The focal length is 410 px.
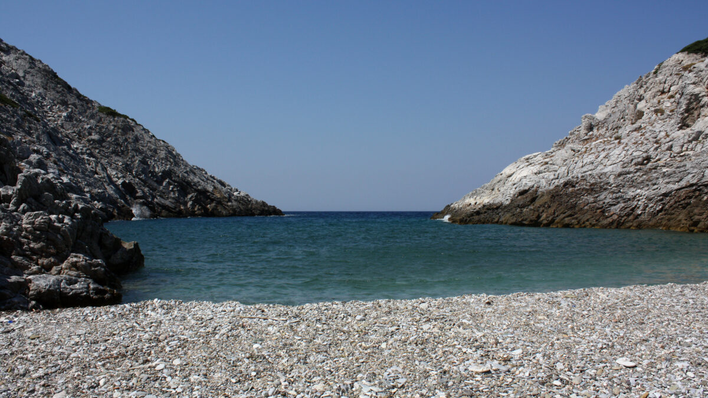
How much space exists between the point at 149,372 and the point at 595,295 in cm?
1265

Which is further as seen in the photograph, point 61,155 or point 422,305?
point 61,155

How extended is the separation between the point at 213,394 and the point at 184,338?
2805 mm

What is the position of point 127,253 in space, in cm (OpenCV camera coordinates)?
(-1081, 259, 1952)

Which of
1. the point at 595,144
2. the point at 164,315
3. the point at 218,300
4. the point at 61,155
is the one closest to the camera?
the point at 164,315

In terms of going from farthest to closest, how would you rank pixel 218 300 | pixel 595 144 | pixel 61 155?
pixel 61 155 → pixel 595 144 → pixel 218 300

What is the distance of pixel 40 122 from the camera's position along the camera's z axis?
6231cm

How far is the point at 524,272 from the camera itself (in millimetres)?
19922

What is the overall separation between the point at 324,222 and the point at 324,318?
69.1 m

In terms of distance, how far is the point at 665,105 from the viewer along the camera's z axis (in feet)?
158

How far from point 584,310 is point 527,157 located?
55.4m

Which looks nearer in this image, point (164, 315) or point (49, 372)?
point (49, 372)

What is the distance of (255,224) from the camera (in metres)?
65.0

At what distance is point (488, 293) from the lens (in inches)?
594

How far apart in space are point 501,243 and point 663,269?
46.0 ft

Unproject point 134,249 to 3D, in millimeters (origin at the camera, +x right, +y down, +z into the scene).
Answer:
(-10888, 2521, 20344)

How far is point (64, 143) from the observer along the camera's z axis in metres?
65.4

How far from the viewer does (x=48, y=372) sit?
7.05 meters

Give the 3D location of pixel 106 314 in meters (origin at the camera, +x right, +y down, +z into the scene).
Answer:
(-6.51, 3.04, 10.77)

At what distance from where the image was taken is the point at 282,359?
7750 millimetres

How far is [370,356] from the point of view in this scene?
7906 mm

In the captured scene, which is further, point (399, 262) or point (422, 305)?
point (399, 262)

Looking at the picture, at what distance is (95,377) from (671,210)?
50.0 meters
